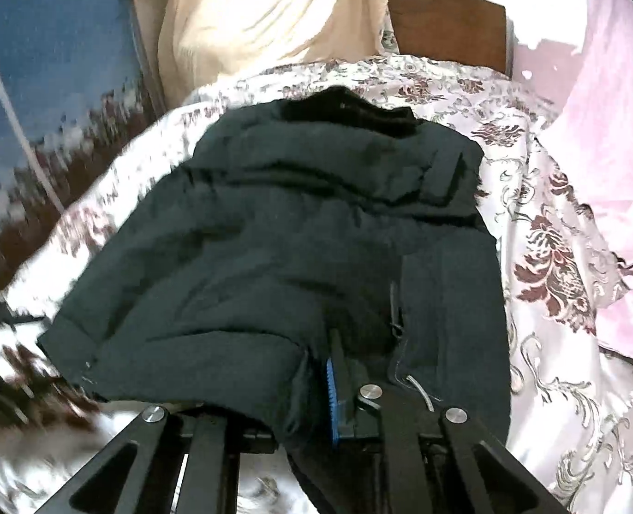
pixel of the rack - Not in the image.
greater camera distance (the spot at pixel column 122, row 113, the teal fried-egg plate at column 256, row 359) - No teal fried-egg plate in view.
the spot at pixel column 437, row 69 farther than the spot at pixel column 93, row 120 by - 28cm.
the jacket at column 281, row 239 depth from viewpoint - 30cm.
